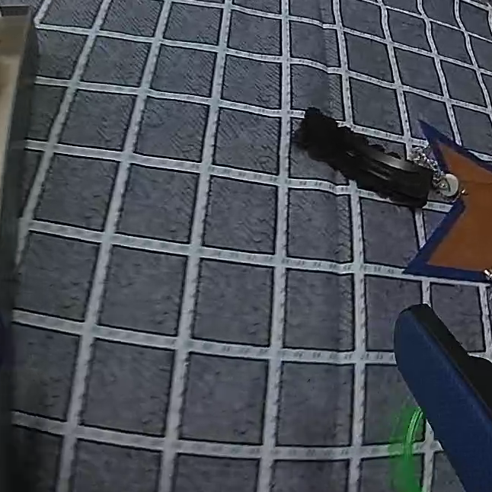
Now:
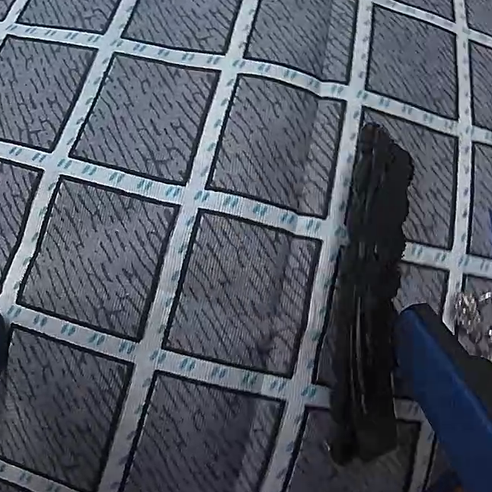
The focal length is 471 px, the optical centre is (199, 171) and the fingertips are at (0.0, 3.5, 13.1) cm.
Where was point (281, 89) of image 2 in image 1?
[312, 69]
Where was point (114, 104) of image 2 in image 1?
[234, 77]
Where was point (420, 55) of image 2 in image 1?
[370, 54]
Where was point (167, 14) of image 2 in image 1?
[246, 37]
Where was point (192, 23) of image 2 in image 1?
[260, 41]
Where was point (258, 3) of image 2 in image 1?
[290, 32]
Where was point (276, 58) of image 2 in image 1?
[306, 56]
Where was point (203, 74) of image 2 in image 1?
[273, 64]
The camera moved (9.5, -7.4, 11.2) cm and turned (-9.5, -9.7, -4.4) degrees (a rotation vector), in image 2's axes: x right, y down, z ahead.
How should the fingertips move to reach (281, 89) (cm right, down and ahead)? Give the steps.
Match in image 1: (312, 69)
Lens distortion: small
With the camera's turn undone = (312, 69) rotated by (9.5, 9.7, 4.4) degrees = (421, -12)
Shift in x = 421 − 281 = 140 px
Pixels from centre = 421 − 199 = 222 px
Depth = (focal length × move right − pixels from centre × move ahead) ÷ shift = (471 × 9.5 − 222 × 11.2) ÷ 140 = (4474.5 − 2486.4) ÷ 140 = 1988.1 ÷ 140 = 14.2 cm
Right of the camera = (x − centre x) × depth ÷ focal length = (281 − 199) × 14.2 ÷ 471 = 2.5 cm
Down from the camera = (y − centre y) × depth ÷ focal length = (89 − 171) × 14.2 ÷ 471 = -2.5 cm
Offset = (right, down, depth) − fingertips = (2.5, -2.5, 14.2) − (0.0, 3.5, 13.1) = (2.5, -6.0, 1.1) cm
Between the fingers? no
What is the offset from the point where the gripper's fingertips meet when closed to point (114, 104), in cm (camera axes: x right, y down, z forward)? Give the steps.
Match in image 1: (234, 77)
Lens distortion: small
With the camera's turn undone = (234, 77) rotated by (9.5, 9.7, 4.4) degrees = (331, -6)
Shift in x = 331 − 114 = 217 px
Pixels from centre = 331 − 199 = 132 px
Depth = (focal length × move right − pixels from centre × move ahead) ÷ shift = (471 × 9.5 − 132 × 11.2) ÷ 217 = (4474.5 − 1478.4) ÷ 217 = 2996.1 ÷ 217 = 13.8 cm
Right of the camera = (x − centre x) × depth ÷ focal length = (114 − 199) × 13.8 ÷ 471 = -2.5 cm
Down from the camera = (y − centre y) × depth ÷ focal length = (104 − 171) × 13.8 ÷ 471 = -2.0 cm
Offset = (right, down, depth) − fingertips = (-2.5, -2.0, 13.8) − (0.0, 3.5, 13.1) = (-2.5, -5.5, 0.7) cm
Between the fingers? no
